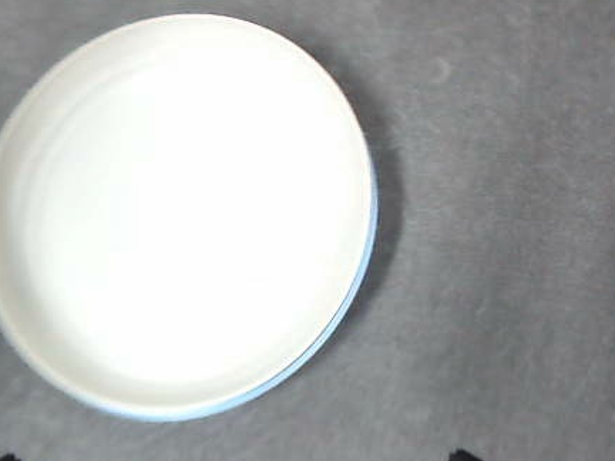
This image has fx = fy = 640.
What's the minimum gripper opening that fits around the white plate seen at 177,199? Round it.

About 21 centimeters, judging by the image.

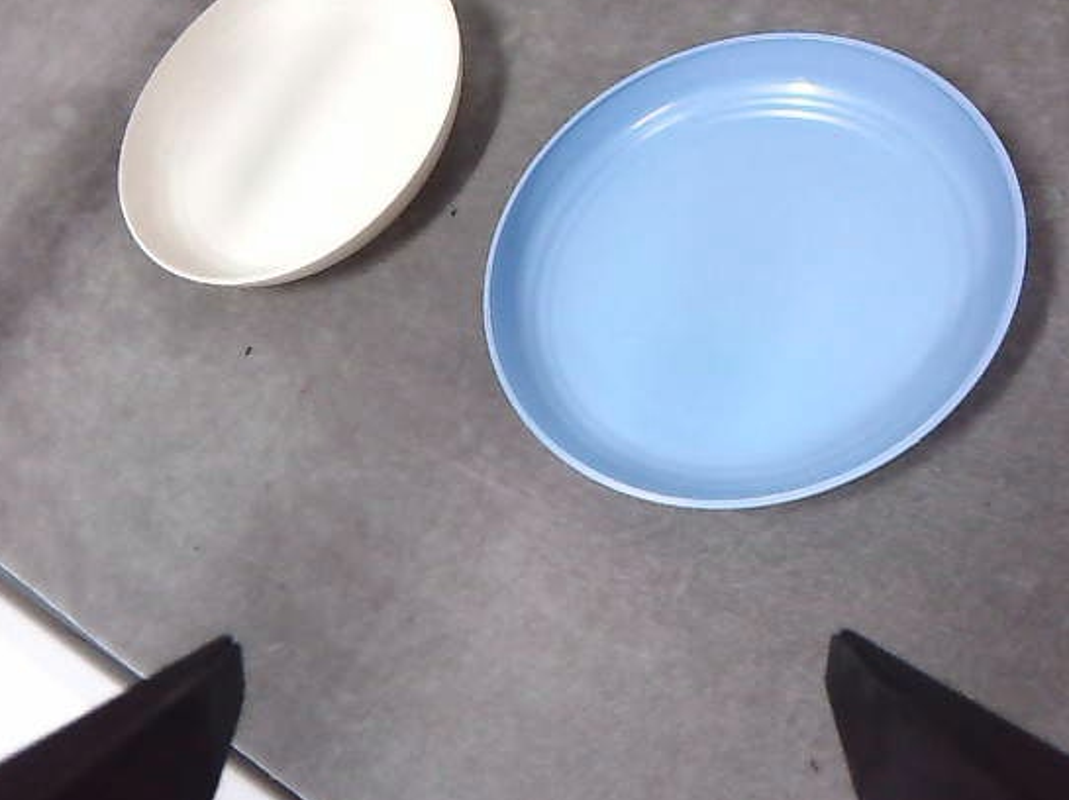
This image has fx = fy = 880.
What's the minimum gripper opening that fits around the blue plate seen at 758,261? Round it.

About 20 centimeters, judging by the image.

